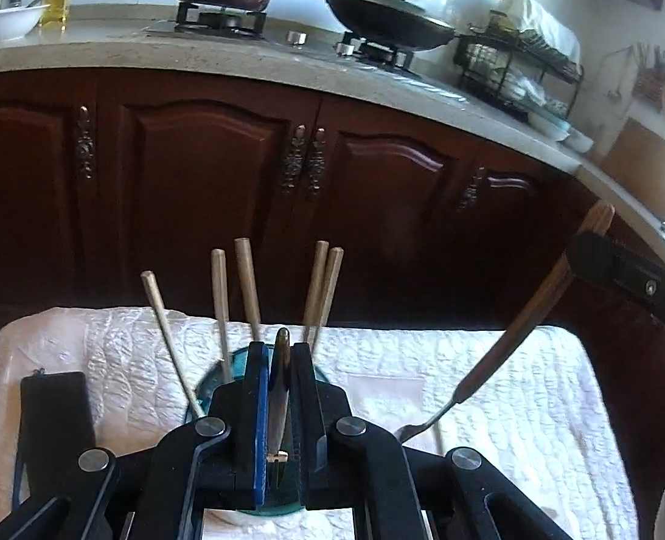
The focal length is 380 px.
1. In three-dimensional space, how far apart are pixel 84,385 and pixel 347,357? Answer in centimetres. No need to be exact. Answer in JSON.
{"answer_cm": 29}
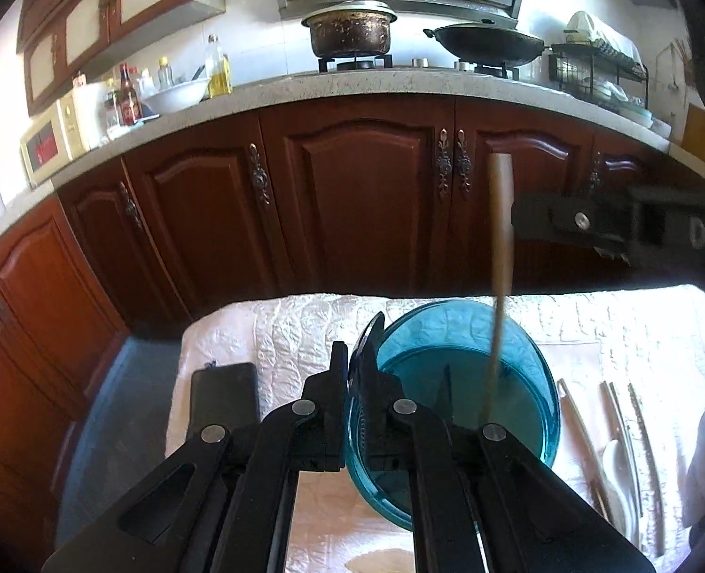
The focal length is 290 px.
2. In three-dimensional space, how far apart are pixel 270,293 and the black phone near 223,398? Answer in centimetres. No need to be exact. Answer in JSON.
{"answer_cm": 57}
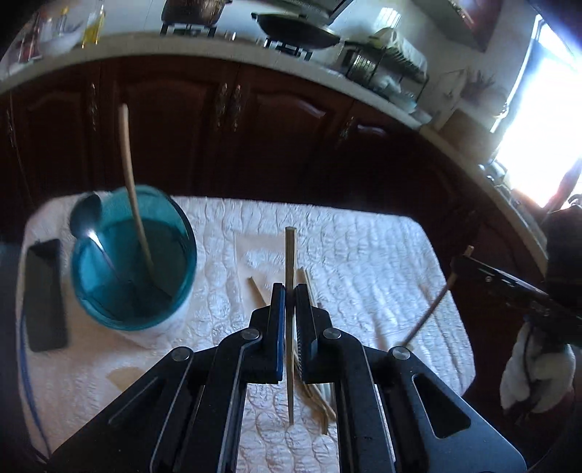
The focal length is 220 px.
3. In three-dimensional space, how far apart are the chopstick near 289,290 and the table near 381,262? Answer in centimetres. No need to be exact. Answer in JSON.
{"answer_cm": 37}
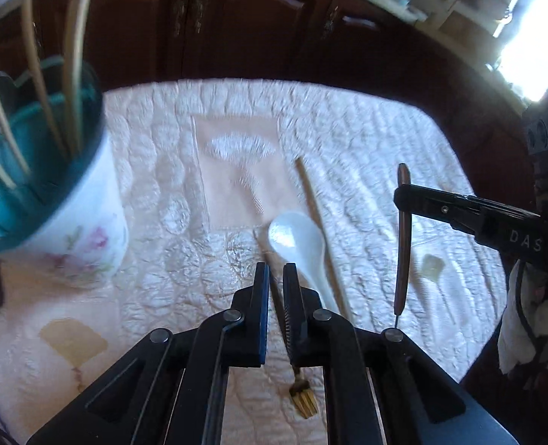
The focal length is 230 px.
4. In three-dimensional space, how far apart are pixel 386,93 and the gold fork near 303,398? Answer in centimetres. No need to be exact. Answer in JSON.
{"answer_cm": 108}
